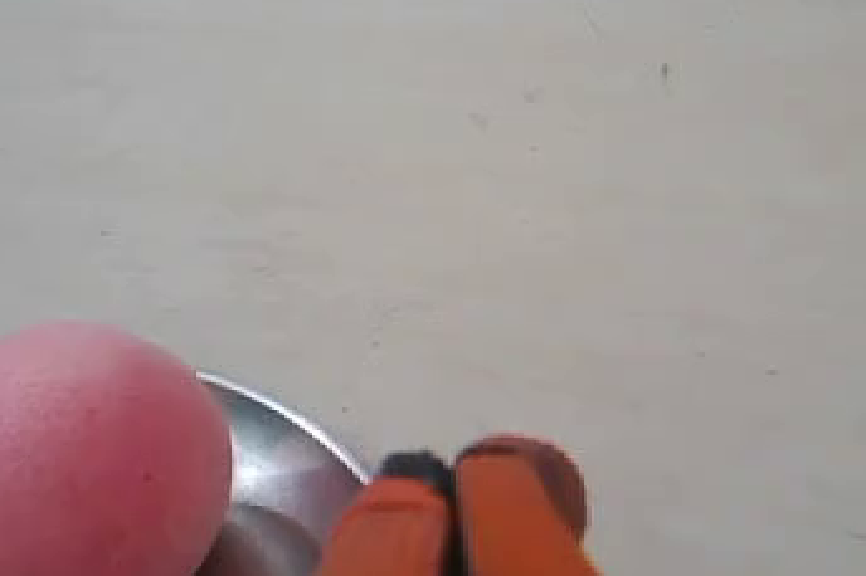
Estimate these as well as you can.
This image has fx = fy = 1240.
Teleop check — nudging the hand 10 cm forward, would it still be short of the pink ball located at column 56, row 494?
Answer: yes
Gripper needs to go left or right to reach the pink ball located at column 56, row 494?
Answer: left
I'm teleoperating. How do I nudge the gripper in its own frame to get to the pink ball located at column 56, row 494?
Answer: left by 8.6 cm, down by 8.1 cm, forward by 13.3 cm
